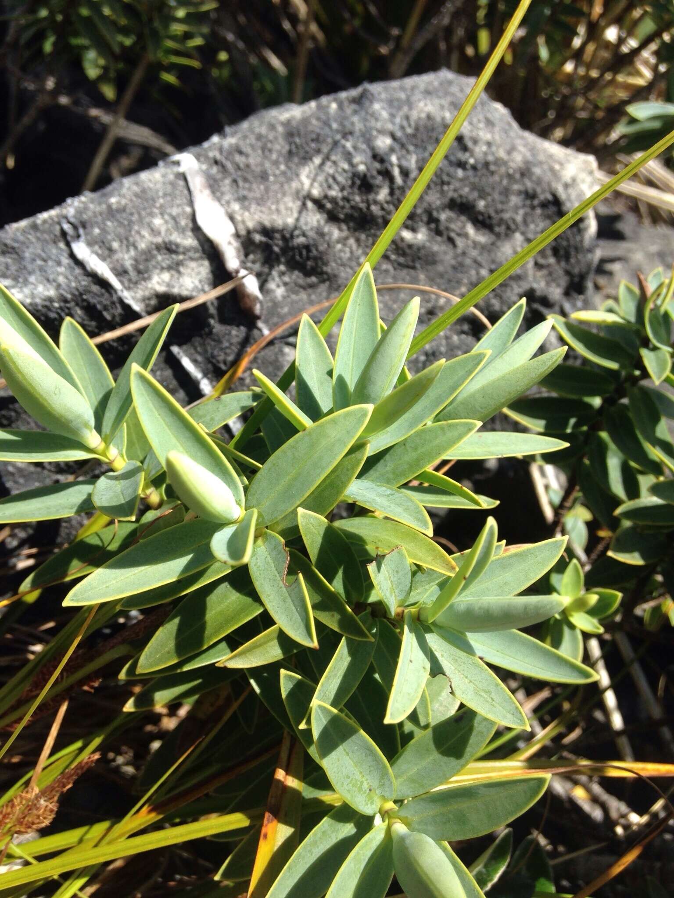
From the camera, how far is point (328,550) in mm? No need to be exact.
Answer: ~178 millimetres.
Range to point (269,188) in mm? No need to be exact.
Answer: ~271 millimetres.
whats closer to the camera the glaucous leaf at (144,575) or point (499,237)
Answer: The glaucous leaf at (144,575).
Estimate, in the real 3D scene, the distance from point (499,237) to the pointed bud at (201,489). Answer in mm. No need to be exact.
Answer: ~189 millimetres.
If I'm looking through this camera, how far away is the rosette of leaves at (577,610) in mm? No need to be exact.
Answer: ~233 millimetres.
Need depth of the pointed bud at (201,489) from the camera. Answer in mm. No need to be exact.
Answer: ~148 millimetres.
